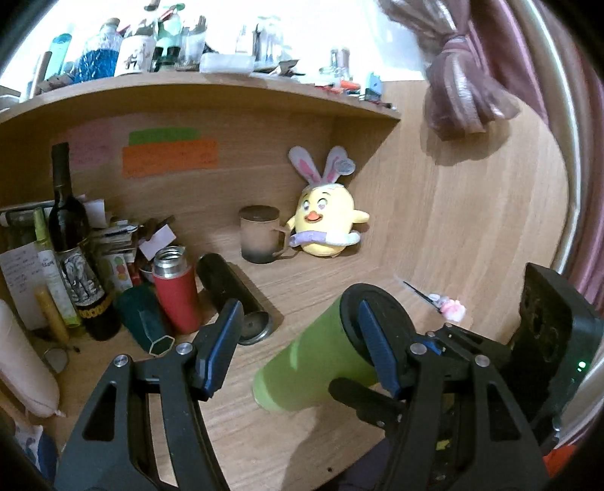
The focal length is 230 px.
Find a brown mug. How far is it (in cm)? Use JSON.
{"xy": [261, 240], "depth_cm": 49.4}
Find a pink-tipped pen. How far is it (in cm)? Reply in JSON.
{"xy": [434, 300], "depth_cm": 42.1}
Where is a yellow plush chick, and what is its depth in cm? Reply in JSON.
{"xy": [325, 223], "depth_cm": 51.4}
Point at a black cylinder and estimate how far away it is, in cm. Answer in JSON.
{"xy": [230, 291], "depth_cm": 33.1}
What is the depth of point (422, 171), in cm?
41.1
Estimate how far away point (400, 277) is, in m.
0.508
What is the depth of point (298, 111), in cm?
48.4
